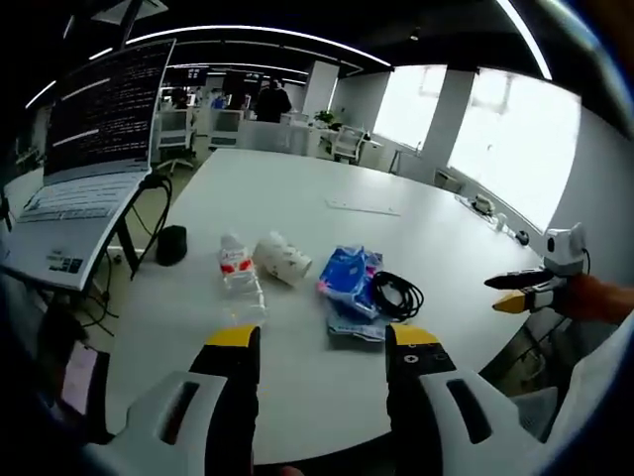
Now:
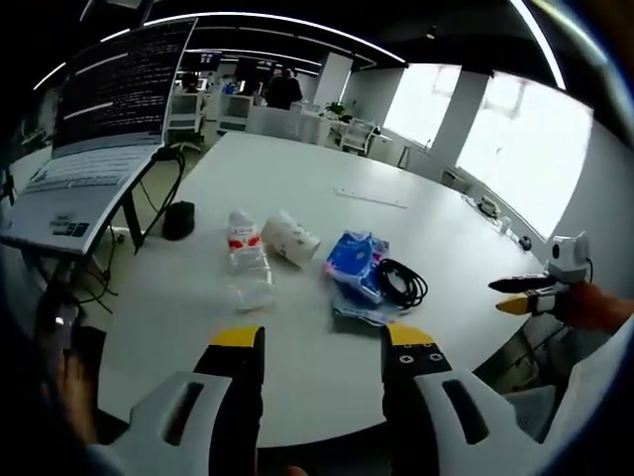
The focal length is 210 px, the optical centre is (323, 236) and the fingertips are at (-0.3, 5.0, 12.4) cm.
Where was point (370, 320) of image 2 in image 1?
[366, 336]
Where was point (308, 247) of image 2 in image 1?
[300, 267]
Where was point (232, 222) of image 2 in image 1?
[223, 245]
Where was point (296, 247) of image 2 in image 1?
[288, 267]
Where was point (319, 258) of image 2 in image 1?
[312, 276]
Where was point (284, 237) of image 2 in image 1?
[276, 258]
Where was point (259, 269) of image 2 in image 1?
[251, 294]
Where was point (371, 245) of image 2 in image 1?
[364, 259]
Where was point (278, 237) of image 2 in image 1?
[270, 259]
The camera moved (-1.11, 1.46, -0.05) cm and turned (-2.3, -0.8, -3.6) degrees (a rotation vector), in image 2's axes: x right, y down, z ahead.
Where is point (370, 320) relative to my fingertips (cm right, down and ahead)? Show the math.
In image 1: (366, 336)
Lens distortion: small
Corrected for the turn = (366, 336) rotated by (2.3, 0.8, 3.6) degrees = (362, 329)
Disparity in y = 329 - 320 = 9 px, too small to triangulate
Estimated depth ≈ 26.7 cm
Right of the camera ≈ 6.6 cm
Down from the camera ≈ 11.6 cm
Offset = (right, down, depth) - fingertips = (6.6, 11.6, 26.7) - (-0.3, 5.0, 12.4) = (6.9, 6.6, 14.3) cm
Would closing now pinch that exact spot? no
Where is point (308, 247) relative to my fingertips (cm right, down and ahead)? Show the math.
In image 1: (300, 267)
Lens distortion: small
Corrected for the turn = (300, 267) rotated by (2.3, 0.8, 3.6) degrees = (301, 257)
Disparity in y = 257 - 247 = 10 px
Pixels from centre = 257 - 236 = 21 px
Depth = (focal length · move down - pixels from centre · move ahead) / disparity = (210 · 1.46 - 21 · (-0.05)) / 10 = (306.6 - (-1.05)) / 10 = 307.65 / 10 = 30.8 cm
Right of the camera = (x - centre x) · depth / focal length = (308 - 323) · 30.8 / 210 = -2.2 cm
Down from the camera = (y - centre y) · depth / focal length = (247 - 236) · 30.8 / 210 = 1.6 cm
Offset = (right, down, depth) - fingertips = (-2.2, 1.6, 30.8) - (-0.3, 5.0, 12.4) = (-1.9, -3.4, 18.4) cm
Would closing now pinch that exact spot? no
